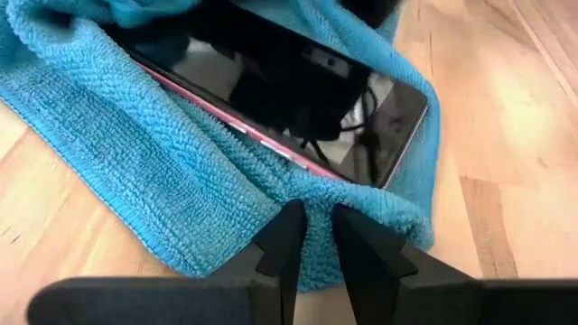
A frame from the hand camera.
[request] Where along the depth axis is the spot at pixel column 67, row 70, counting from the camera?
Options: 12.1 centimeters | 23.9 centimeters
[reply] 12.1 centimeters
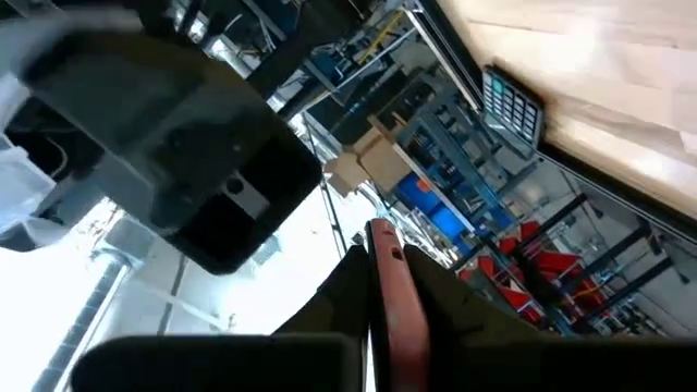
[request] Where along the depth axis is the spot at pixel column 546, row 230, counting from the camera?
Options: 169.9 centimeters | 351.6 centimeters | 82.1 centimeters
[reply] 351.6 centimeters
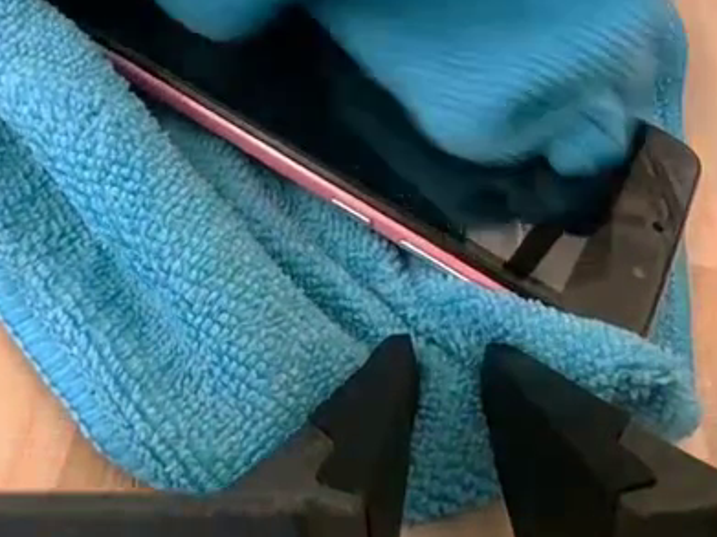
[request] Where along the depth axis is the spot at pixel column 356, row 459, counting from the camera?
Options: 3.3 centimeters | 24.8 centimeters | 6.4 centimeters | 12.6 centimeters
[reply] 6.4 centimeters
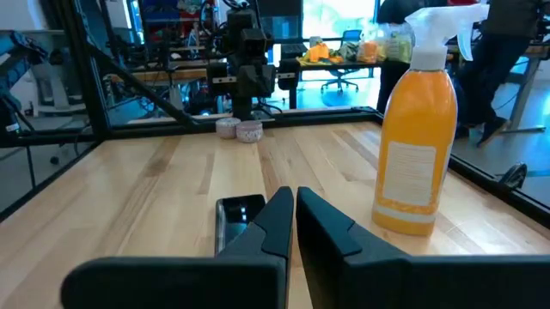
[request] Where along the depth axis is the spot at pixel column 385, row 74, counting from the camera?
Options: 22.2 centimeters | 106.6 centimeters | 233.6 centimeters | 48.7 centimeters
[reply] 233.6 centimeters
